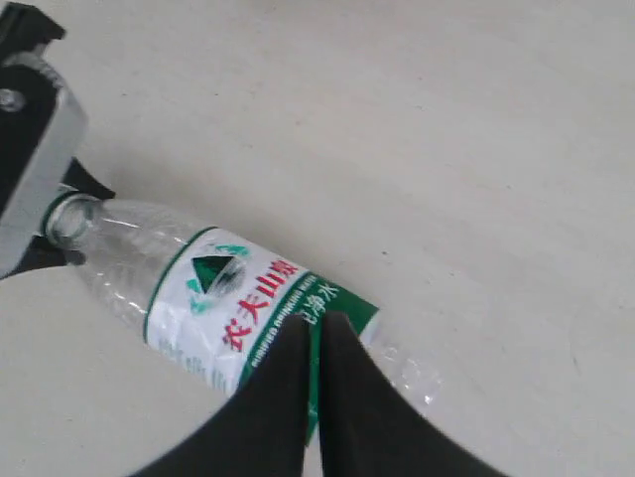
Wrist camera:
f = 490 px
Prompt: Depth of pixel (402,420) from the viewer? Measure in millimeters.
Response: 74 millimeters

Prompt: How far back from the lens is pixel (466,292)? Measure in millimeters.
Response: 243 millimeters

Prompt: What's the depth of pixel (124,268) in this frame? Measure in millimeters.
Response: 250 millimeters

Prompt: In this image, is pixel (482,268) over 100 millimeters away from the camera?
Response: Yes

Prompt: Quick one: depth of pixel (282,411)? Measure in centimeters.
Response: 7.5 centimeters

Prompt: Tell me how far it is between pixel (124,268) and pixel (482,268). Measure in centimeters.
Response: 18.0 centimeters

